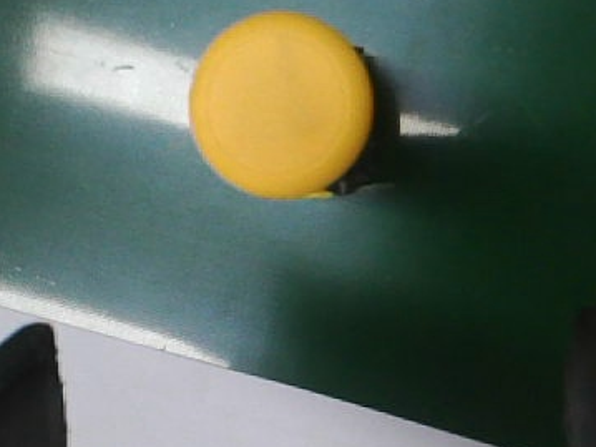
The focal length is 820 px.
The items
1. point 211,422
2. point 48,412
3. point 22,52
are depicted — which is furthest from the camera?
point 211,422

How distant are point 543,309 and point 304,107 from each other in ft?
0.340

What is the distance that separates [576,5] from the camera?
22.2cm

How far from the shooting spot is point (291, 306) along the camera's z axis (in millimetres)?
240

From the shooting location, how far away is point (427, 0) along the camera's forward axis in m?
0.228

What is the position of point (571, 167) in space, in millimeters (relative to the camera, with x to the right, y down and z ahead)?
(76, -16, 225)

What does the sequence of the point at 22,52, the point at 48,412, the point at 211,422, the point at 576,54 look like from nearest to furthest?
the point at 48,412
the point at 576,54
the point at 22,52
the point at 211,422

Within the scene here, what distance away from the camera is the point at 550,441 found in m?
0.231

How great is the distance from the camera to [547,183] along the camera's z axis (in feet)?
0.742

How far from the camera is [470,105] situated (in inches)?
8.97

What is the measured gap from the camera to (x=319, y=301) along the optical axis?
0.239m

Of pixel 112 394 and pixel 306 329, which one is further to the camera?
pixel 112 394

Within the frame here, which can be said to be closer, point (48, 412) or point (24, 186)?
point (48, 412)

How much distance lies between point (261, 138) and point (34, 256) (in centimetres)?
11.4

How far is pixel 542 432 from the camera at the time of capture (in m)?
0.231

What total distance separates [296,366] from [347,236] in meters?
0.040

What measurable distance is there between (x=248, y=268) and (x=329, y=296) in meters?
0.025

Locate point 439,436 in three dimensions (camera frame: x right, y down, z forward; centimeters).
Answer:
(5.2, 7.7, 30.8)

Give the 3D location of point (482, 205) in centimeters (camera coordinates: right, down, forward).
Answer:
(5.2, -0.5, 22.9)

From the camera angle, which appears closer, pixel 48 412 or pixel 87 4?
pixel 48 412

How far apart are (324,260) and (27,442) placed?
14.2 cm

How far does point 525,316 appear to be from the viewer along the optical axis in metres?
0.230

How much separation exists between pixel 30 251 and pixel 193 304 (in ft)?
0.172
